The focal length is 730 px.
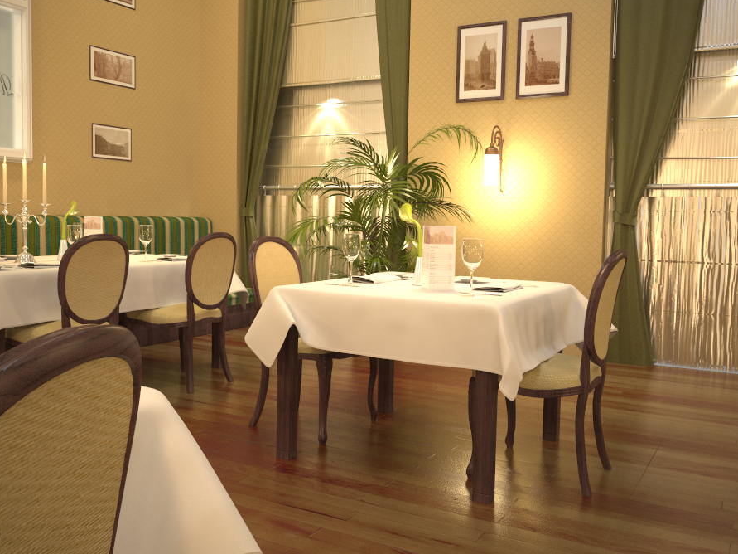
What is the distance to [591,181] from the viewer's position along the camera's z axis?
5.53 m

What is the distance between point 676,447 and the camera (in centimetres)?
351

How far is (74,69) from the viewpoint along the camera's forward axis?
606cm

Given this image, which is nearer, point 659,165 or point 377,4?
point 659,165

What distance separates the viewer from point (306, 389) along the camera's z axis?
4.51 m

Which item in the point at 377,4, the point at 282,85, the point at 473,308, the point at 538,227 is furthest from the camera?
the point at 282,85

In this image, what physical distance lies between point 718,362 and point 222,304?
3553 mm

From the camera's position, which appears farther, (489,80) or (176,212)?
(176,212)

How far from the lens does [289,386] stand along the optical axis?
10.4 ft

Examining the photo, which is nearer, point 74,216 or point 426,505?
point 426,505

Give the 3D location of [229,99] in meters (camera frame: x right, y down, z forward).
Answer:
(-1.38, -1.74, 7.19)

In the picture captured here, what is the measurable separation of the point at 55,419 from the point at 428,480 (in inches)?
96.8

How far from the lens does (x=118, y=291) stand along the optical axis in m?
3.89

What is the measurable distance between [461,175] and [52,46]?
11.4ft

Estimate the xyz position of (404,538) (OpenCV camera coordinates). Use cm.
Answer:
(12, 87, 246)

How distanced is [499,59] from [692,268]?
7.11 feet

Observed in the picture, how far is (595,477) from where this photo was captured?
3.08 m

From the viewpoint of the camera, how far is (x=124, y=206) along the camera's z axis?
21.7ft

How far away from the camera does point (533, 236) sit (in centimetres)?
578

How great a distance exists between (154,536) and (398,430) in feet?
8.65

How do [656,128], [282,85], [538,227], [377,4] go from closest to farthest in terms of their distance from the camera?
[656,128] → [538,227] → [377,4] → [282,85]

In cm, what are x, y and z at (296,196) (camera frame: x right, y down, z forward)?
(-55, -61, 561)

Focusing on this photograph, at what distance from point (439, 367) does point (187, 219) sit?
315cm
